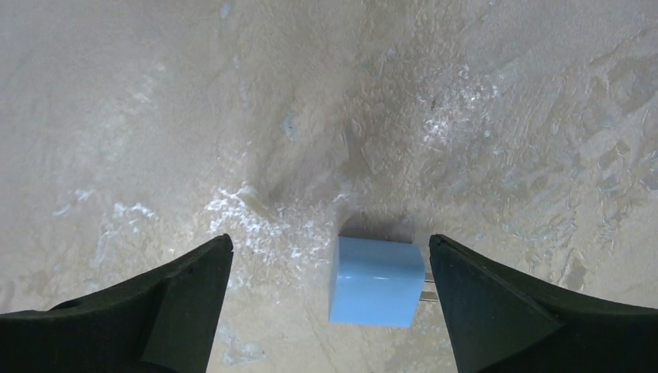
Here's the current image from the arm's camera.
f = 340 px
The surface at column 235, row 47 — depth? Roughly is fine.
Estimated at 14 centimeters.
What is the direct line distance between the surface at column 604, row 119 and the surface at column 374, row 303? Roughly is fine.
roughly 14 centimeters
Estimate the real-world distance between the surface at column 581, row 33 and the surface at column 402, row 85. Roughly is fine.
About 8 centimeters, straight-line.
camera to the surface at column 374, row 303 distance pls
Roughly is fine.
16 centimeters.
Find the distance between the surface at column 379, row 69 and the surface at column 235, row 47. Roughly is fine.
About 6 centimeters.
What's the depth to the surface at column 581, row 33? Roughly is fine.
I'd estimate 14 centimeters.
